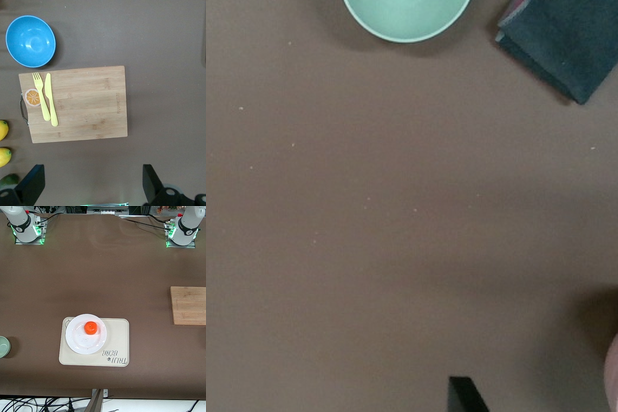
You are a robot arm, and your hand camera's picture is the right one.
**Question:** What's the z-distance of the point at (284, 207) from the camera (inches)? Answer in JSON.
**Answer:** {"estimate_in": 19.5}

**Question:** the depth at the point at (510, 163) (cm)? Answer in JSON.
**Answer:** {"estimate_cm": 51.1}

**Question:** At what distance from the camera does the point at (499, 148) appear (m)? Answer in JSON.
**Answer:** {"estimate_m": 0.506}

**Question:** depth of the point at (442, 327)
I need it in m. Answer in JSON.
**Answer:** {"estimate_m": 0.556}

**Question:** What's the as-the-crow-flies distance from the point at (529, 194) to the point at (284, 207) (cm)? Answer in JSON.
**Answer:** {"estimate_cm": 27.1}

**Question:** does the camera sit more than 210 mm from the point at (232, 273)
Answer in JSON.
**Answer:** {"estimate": true}

